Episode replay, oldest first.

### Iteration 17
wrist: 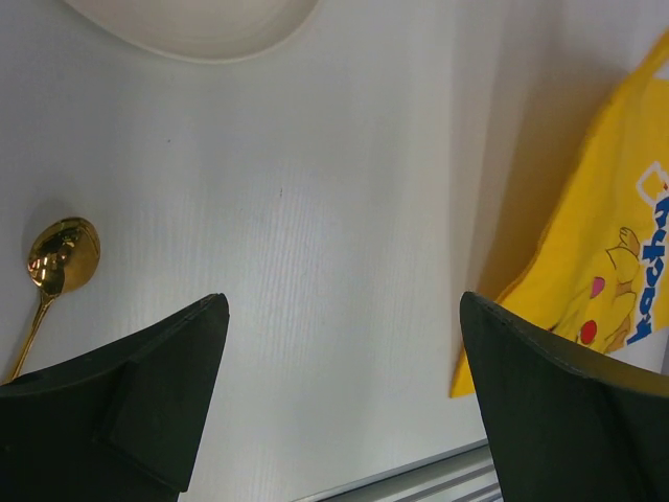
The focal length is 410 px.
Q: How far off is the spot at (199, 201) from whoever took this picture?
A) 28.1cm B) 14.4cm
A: A
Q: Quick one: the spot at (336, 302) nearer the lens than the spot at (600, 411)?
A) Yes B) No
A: B

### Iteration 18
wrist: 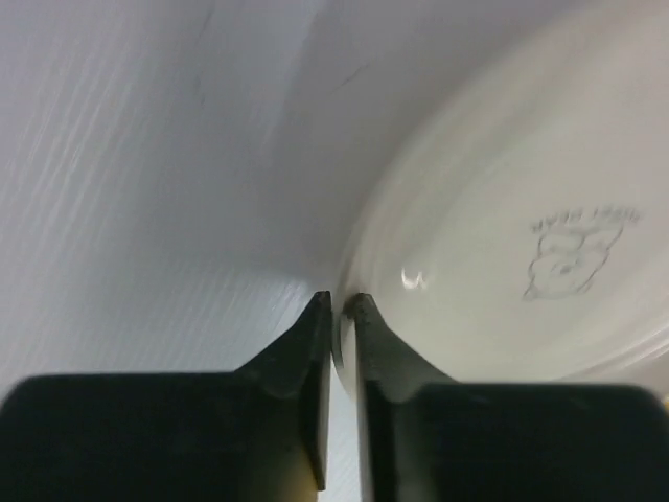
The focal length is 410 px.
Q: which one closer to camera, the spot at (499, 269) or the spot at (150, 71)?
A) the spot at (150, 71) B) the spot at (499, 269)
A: A
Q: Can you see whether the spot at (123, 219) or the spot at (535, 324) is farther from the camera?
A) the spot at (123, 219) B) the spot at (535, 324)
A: B

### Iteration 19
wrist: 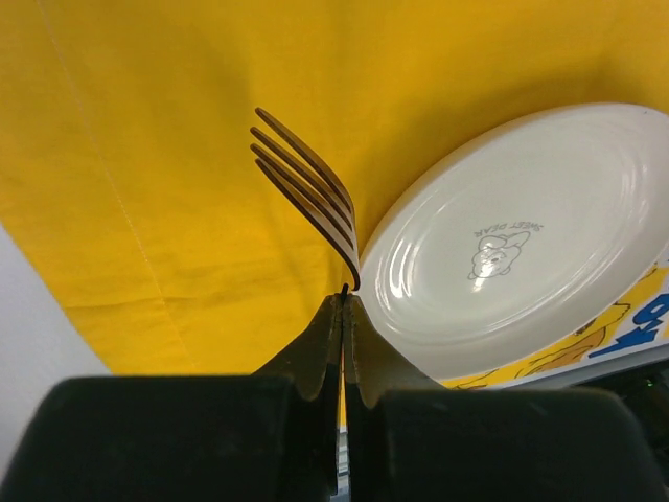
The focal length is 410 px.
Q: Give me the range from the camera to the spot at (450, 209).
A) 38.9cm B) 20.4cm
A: B
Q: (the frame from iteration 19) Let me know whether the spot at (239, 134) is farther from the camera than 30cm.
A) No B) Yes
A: A
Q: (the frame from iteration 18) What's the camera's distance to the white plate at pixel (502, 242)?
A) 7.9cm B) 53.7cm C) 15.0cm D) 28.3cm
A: C
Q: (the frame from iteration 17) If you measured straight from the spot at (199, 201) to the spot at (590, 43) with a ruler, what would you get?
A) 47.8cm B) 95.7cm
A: A
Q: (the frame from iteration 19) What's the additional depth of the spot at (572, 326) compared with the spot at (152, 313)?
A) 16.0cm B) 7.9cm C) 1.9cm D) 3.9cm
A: B
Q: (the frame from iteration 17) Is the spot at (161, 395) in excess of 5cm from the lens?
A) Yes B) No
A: A
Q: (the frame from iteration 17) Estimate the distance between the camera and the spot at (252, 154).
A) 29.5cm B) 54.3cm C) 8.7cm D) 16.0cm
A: A
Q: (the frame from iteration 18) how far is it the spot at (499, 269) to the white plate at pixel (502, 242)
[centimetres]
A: 1.2cm
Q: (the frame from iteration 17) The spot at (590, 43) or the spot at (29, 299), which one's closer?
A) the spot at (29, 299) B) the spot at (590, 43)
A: A
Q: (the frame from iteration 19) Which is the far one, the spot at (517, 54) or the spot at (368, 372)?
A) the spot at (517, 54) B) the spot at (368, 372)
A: A
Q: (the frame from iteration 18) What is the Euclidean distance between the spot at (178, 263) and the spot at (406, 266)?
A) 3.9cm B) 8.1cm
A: B
